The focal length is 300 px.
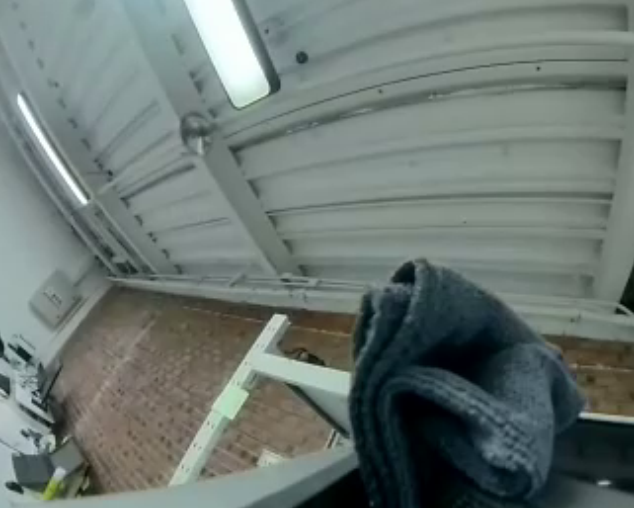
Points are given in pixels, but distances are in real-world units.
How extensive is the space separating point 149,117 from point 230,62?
4.624ft

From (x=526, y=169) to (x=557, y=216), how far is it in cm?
26.8

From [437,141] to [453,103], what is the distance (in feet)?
0.58

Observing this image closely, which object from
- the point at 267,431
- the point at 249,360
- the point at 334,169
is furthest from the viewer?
the point at 334,169

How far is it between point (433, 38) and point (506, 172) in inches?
24.01

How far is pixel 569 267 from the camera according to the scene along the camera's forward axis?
3.682 feet

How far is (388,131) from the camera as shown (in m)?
1.29

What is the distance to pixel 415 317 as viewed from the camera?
73 mm

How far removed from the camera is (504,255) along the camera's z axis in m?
1.32

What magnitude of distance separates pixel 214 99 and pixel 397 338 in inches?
75.53

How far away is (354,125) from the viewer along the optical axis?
4.464 ft

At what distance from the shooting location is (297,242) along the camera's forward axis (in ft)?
7.04

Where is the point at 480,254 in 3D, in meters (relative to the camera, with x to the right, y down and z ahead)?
(0.835, -0.020, 1.398)

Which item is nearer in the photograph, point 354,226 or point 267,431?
point 267,431

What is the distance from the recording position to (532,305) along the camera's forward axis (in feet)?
3.54

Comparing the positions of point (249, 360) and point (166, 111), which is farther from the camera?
point (166, 111)

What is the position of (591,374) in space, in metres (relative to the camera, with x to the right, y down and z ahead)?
(1.076, 0.458, 0.807)

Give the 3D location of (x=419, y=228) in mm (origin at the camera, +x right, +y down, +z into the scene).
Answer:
(534, -147, 1531)

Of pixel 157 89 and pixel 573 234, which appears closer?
pixel 573 234

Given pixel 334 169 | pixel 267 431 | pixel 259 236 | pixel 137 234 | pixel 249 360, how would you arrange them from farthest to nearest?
1. pixel 137 234
2. pixel 259 236
3. pixel 334 169
4. pixel 267 431
5. pixel 249 360

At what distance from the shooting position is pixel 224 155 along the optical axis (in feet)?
5.99

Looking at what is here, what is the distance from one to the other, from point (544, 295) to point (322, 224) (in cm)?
135.8

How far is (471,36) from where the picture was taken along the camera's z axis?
0.88 metres
